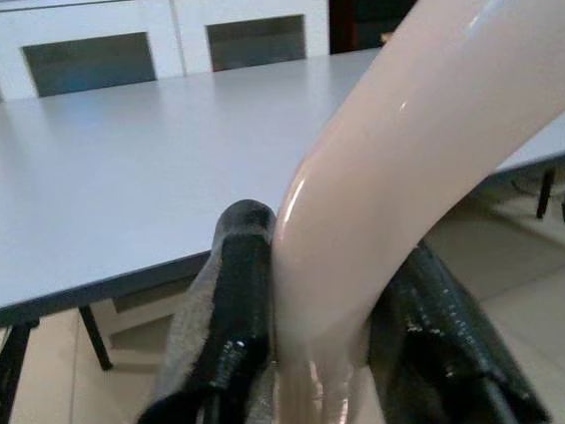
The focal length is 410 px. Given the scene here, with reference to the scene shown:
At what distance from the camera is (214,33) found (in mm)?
872

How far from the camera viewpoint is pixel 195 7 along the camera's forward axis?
0.842 m

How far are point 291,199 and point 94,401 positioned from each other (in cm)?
97.9

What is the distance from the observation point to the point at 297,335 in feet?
0.227

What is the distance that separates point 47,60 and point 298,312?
95.4 centimetres

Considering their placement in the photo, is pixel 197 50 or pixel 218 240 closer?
pixel 218 240

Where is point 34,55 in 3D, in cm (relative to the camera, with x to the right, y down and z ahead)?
(-51.1, -32.2, 81.1)

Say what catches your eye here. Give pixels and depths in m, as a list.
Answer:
- white cabinet [150, 29]: 0.836 m
- cream dustpan handle [410, 150]: 0.057 m

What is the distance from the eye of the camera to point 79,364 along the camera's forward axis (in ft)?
3.070

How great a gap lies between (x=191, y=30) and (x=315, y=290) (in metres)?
0.911

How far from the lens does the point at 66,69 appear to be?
0.827 m

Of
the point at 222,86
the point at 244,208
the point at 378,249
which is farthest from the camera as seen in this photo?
the point at 222,86

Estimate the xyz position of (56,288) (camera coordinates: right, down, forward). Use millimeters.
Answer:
(-146, 49, 261)

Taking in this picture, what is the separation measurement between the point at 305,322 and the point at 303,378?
0.044 feet

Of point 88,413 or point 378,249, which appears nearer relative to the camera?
point 378,249

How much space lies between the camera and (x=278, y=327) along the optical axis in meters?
0.069

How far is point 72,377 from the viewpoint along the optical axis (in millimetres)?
913

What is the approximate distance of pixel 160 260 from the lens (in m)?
0.279
